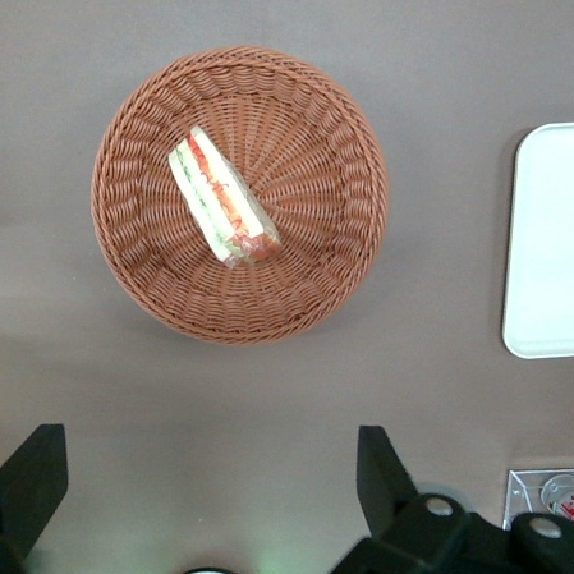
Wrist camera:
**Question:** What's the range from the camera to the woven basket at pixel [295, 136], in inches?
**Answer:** Approximately 20.1 in.

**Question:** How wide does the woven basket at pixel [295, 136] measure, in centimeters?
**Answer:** About 28.9 cm.

